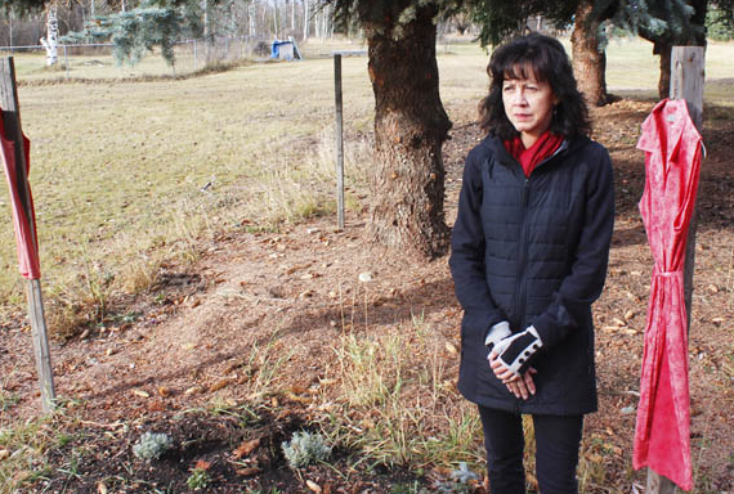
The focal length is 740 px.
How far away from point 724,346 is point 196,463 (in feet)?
10.6

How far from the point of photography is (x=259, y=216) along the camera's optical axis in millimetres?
7621

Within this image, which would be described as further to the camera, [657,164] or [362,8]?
[362,8]

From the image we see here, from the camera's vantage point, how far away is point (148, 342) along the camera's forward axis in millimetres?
4899

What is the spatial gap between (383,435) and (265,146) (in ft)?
32.5

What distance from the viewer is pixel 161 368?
14.7 feet

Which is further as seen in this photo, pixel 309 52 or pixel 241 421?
pixel 309 52

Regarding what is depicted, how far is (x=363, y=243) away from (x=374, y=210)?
1.26ft

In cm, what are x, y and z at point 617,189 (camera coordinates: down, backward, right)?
(-65, -830, 285)

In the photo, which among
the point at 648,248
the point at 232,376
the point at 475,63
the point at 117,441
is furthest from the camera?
the point at 475,63

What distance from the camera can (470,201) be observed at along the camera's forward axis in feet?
8.44

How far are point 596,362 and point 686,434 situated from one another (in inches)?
77.9

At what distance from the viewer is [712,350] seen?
4509 mm

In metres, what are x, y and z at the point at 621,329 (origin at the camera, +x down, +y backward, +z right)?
(0.54, -4.74, 1.65)

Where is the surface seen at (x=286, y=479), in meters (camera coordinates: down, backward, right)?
(1.04, -3.32, -0.36)

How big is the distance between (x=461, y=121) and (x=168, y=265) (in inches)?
308

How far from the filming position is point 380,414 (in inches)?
148

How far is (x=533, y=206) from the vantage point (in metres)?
2.43

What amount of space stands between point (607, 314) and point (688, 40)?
2027 millimetres

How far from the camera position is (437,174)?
5.75 meters

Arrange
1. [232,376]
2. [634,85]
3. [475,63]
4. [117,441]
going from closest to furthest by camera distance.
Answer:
[117,441], [232,376], [634,85], [475,63]

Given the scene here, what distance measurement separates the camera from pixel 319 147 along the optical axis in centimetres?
1107

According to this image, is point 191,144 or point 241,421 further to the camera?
point 191,144
